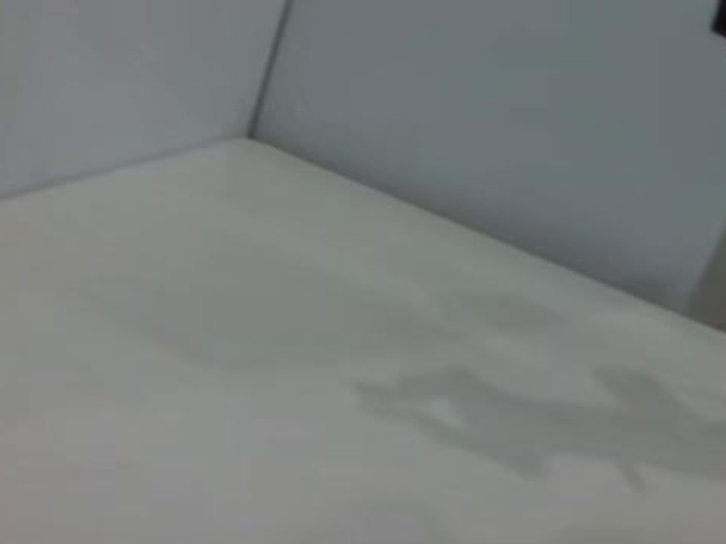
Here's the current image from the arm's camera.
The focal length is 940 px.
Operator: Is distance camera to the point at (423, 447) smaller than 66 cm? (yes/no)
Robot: yes
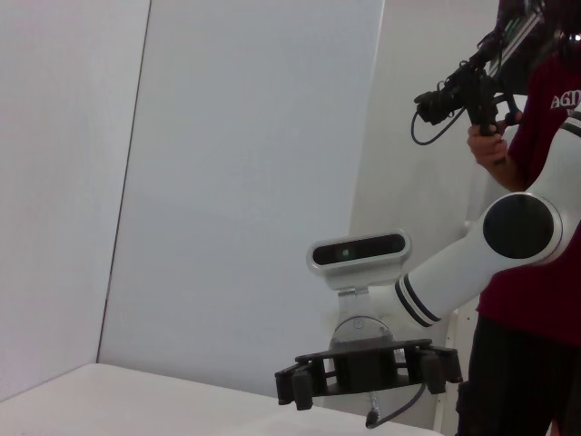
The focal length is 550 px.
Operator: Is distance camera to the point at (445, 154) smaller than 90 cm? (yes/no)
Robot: no
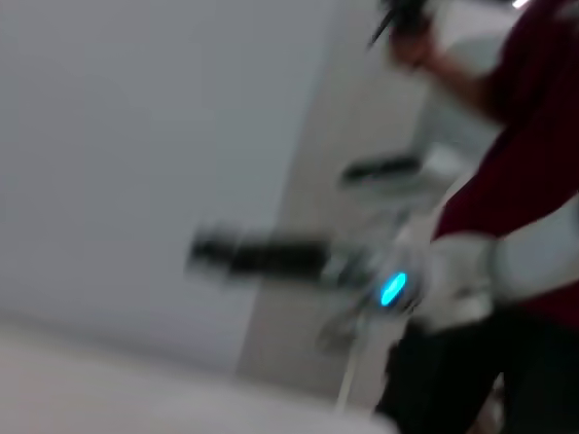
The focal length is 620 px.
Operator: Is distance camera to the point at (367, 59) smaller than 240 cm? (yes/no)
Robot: yes
